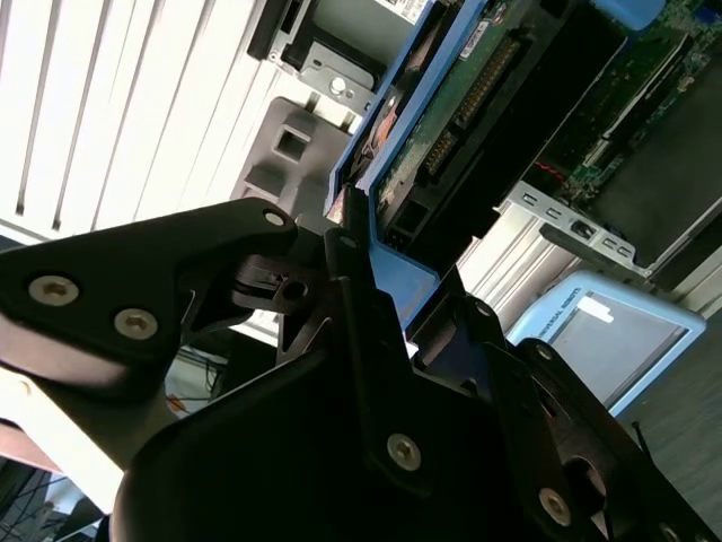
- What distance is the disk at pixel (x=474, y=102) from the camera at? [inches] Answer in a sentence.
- In camera coordinates, the disk at pixel (x=474, y=102) has a depth of 4.7 in.
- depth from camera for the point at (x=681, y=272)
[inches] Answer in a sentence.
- From the lens, the point at (x=681, y=272) is about 13.6 in away.
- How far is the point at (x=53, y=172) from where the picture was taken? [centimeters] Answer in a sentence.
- The point at (x=53, y=172) has a depth from the camera of 48.0 cm.
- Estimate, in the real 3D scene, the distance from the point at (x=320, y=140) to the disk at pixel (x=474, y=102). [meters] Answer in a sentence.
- A string stretched from the point at (x=320, y=140) to the disk at pixel (x=474, y=102) would measure 0.354 m.
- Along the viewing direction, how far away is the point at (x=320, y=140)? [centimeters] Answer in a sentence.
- Looking through the camera, the point at (x=320, y=140) is about 45.6 cm away.
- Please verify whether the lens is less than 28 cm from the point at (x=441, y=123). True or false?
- True.
